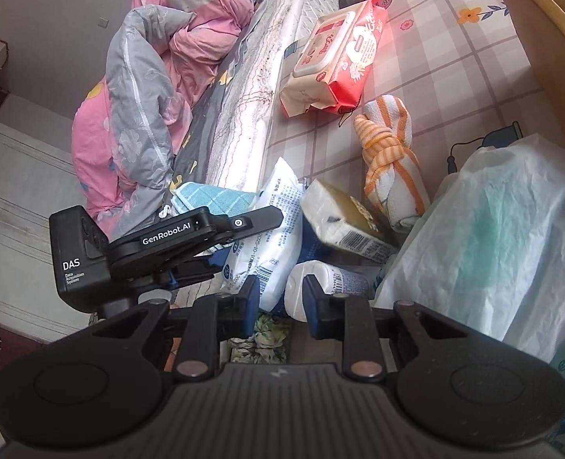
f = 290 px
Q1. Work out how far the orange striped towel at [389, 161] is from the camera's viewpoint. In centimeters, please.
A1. Approximately 22.2 cm

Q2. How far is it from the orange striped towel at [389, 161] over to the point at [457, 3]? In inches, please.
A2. Approximately 9.7 in

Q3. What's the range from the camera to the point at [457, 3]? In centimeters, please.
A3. Approximately 22.7 cm

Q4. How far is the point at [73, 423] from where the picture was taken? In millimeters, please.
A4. Approximately 35 mm

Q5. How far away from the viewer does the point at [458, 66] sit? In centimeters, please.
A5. Approximately 22.0 cm

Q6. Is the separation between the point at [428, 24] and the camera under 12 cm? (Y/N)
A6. N

